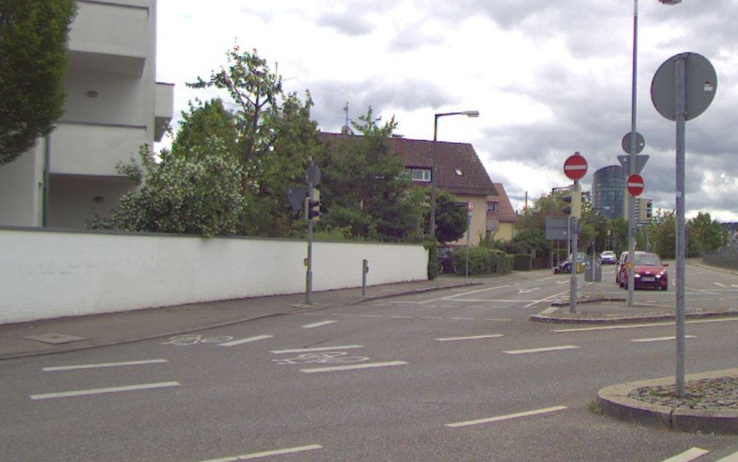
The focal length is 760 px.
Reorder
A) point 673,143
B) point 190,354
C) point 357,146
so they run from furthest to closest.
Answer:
point 357,146
point 190,354
point 673,143

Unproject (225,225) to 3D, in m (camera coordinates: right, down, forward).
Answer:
(-3.61, -0.14, 19.24)

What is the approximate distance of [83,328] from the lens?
12394 mm

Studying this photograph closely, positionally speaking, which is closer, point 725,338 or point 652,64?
point 652,64

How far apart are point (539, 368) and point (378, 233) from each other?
22114 mm

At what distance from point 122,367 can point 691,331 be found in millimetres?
9193

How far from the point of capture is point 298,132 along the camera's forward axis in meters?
23.0

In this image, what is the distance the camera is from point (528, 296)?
871 inches

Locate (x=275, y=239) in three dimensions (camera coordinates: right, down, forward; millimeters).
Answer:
(-2668, 258, 21876)

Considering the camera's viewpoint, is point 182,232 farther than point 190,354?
Yes

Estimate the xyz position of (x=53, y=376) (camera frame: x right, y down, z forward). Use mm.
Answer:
(-3476, 1547, 8518)

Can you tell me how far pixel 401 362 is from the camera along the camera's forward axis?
946 cm

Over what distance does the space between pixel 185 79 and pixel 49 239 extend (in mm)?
8229

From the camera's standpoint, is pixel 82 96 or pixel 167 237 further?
pixel 82 96

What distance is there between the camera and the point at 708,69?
259 inches

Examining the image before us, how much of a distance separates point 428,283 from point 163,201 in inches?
533

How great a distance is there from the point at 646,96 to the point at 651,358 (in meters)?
4.07

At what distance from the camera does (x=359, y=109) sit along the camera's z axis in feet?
116

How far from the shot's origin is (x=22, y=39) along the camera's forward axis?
13.0m

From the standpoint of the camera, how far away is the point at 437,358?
9687mm

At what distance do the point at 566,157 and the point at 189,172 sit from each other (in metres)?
9.01

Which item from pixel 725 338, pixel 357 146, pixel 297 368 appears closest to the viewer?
pixel 297 368

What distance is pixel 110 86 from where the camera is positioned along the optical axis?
21.1 meters
